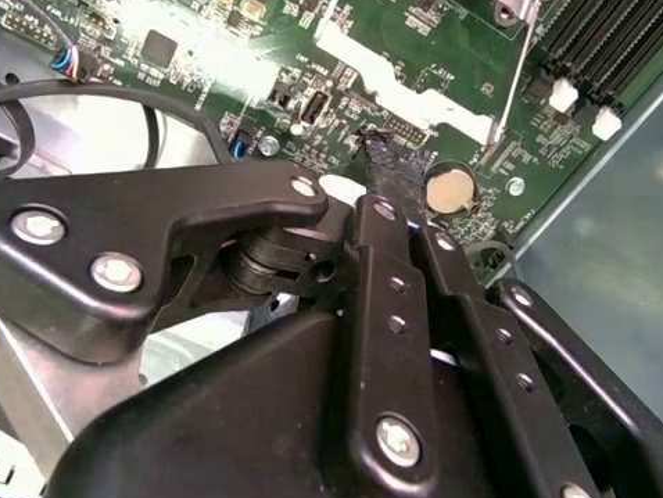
how far apart the point at (501, 462) and the point at (488, 343)
In cm, please.
2.1 centimetres.
i need the depth for the point at (501, 462)
In cm, please.
7.4 centimetres.
Could you estimate how far the point at (100, 210) is from the camera in cm?
8.0 centimetres.
What distance is the point at (377, 168) from the camera at in cm?
15.2 centimetres.
need distance the point at (224, 67) to the point at (533, 396)
In cm, please.
16.1 centimetres.
